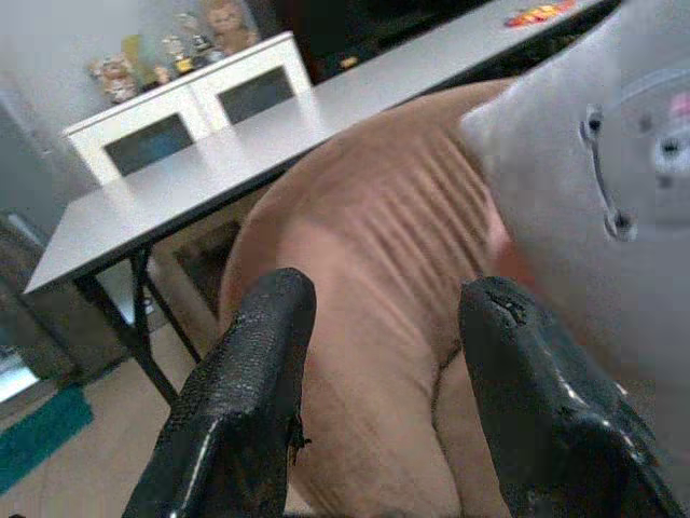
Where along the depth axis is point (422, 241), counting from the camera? 0.681m
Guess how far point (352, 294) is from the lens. 0.564m
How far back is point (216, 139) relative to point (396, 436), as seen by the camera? 0.784m
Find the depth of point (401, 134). 0.733m
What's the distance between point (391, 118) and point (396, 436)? 0.528m
